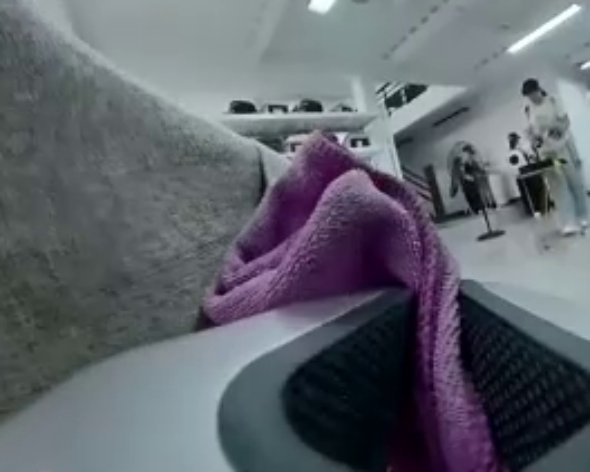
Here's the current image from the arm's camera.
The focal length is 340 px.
- Pick the farther one: the spot at [443, 95] or the spot at [338, 57].
- the spot at [443, 95]
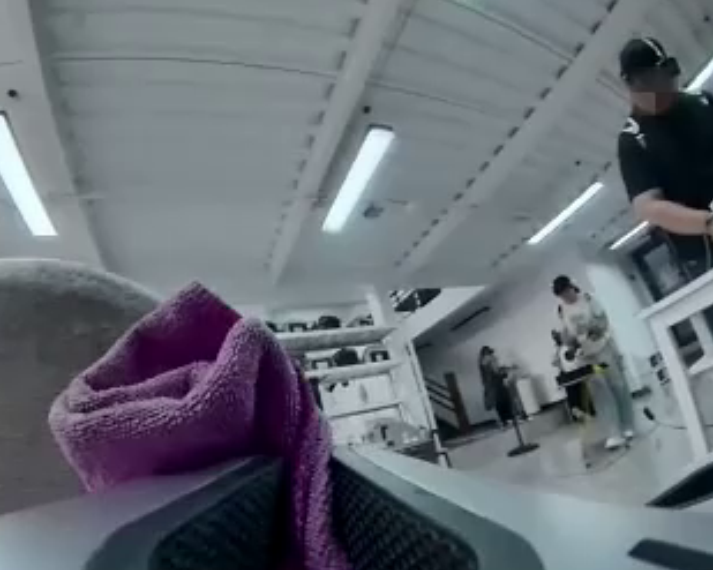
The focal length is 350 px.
- Pick the farther one: the spot at [317, 171] or the spot at [197, 105].
- the spot at [317, 171]
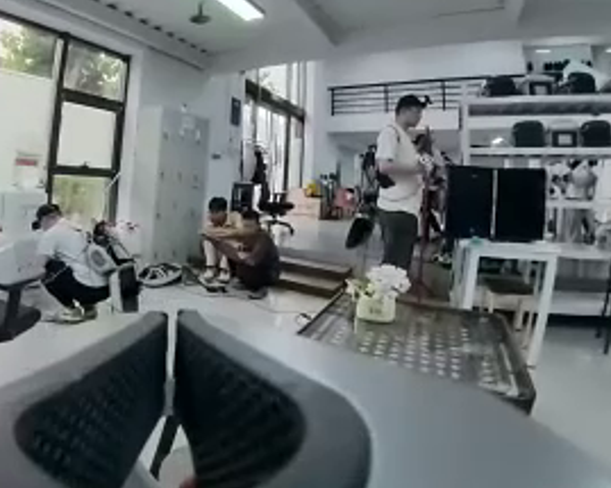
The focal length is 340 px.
- Pick the farther one: the spot at [348, 80] or the spot at [419, 41].
- the spot at [348, 80]
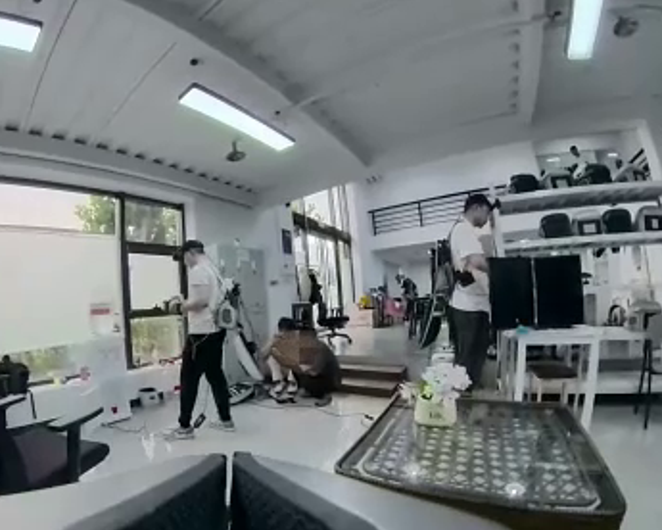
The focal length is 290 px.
- Pick the farther one: the spot at [401, 246] or the spot at [386, 369].
- the spot at [401, 246]
